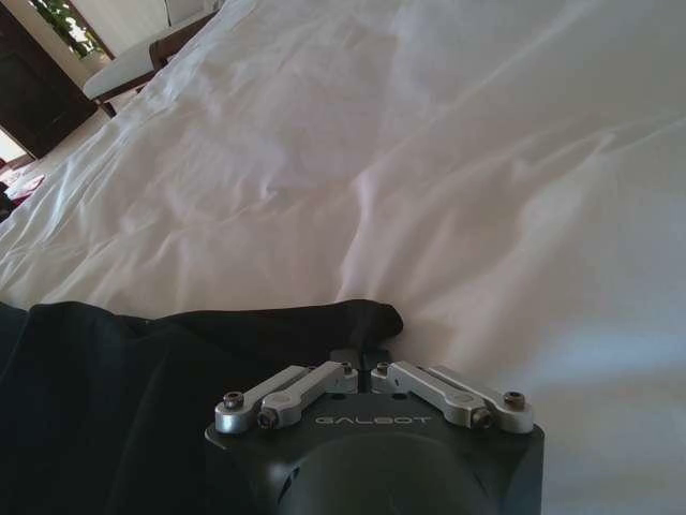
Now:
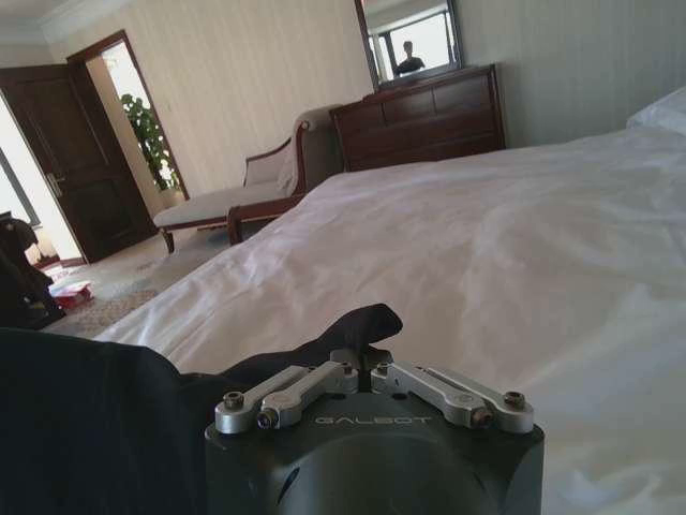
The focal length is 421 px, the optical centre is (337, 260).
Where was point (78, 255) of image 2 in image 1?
[23, 153]
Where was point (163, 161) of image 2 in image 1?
[69, 19]
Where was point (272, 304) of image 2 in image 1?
[188, 113]
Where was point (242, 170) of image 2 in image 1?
[161, 5]
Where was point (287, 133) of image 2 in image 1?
out of view
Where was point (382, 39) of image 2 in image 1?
out of view
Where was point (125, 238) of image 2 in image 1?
[65, 122]
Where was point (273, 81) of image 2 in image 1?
out of view
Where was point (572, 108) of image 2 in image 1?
out of view
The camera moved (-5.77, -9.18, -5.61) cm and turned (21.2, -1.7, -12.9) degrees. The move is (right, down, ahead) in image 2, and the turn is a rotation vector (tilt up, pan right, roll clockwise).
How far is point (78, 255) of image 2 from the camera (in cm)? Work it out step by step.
Same point in image 1: (23, 153)
Lens distortion: small
With the camera's turn undone = (23, 153) rotated by (-21.2, 1.7, 12.9) degrees = (70, 249)
Disparity in x = 70 - 78 = -8 px, too small to triangulate
Estimated depth ~ 455.5 cm
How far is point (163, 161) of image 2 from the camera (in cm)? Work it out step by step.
Same point in image 1: (69, 19)
Lens distortion: small
With the camera's turn undone = (69, 19) rotated by (-21.2, 1.7, 12.9) degrees = (157, 155)
Disparity in x = 157 - 163 = -6 px, too small to triangulate
Estimated depth ~ 516.0 cm
